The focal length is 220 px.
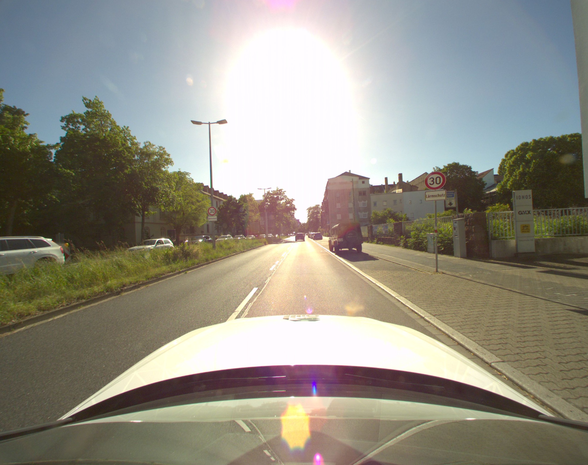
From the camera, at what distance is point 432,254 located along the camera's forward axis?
36.2 ft

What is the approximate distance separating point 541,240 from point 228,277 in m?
12.3

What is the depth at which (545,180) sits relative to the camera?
4278 centimetres

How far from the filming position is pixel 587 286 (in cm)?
464

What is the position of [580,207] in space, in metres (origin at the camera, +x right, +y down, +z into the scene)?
(11.39, -0.94, 8.86)

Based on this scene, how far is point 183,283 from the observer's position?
6.95 m

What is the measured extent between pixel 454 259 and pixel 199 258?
38.3 feet

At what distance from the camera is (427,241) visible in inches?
486

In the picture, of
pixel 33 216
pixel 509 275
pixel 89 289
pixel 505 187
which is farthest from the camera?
pixel 505 187

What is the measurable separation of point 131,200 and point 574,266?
36.7 m

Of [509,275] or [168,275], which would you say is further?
[168,275]

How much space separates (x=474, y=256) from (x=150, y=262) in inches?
514

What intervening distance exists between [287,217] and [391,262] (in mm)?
45456

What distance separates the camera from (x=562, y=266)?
6.50 meters

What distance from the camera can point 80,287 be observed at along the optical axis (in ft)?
17.4

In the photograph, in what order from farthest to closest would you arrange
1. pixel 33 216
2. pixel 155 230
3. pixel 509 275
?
1. pixel 155 230
2. pixel 33 216
3. pixel 509 275

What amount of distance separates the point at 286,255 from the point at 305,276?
7.44 m

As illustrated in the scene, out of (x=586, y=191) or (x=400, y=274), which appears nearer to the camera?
(x=400, y=274)

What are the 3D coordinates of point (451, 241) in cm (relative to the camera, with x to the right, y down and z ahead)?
(749, 50, 1072)

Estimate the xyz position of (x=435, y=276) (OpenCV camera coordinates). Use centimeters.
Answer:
(406, 132, 652)

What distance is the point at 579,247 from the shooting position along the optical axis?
28.7 feet

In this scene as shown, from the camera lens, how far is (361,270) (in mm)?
8389

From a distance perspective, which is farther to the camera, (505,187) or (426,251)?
(505,187)
